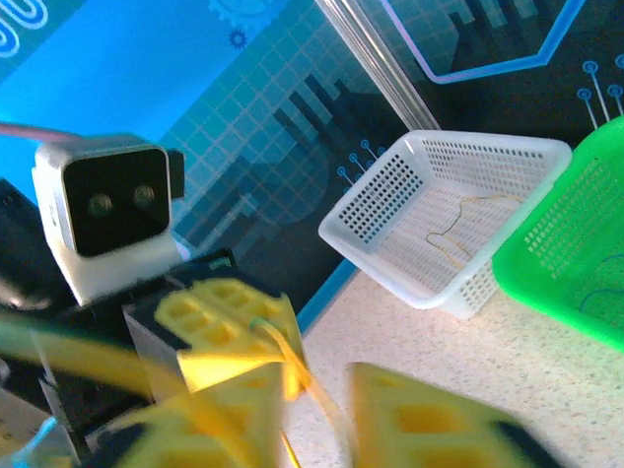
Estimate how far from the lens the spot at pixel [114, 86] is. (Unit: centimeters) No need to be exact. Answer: 57 centimeters
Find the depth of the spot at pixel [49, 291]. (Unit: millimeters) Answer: 196 millimeters
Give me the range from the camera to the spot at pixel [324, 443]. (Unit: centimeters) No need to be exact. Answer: 53 centimeters
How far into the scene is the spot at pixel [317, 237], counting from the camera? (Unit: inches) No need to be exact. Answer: 30 inches
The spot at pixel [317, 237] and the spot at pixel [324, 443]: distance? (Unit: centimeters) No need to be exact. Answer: 37 centimeters
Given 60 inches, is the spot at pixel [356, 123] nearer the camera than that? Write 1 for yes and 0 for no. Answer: 1
